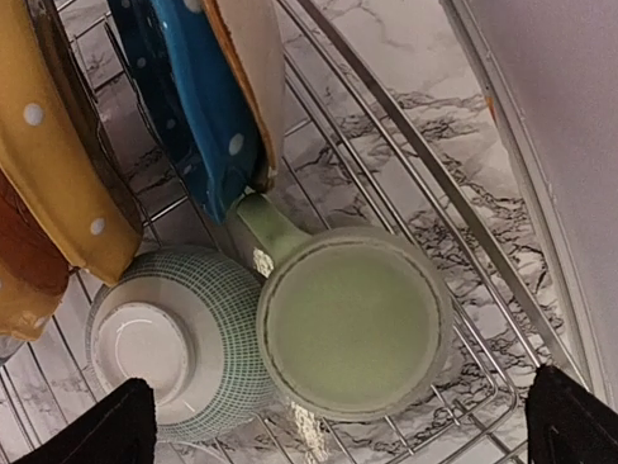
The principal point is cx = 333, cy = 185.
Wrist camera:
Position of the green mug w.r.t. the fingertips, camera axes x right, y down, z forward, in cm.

(0.5, -1.4, 3.5)

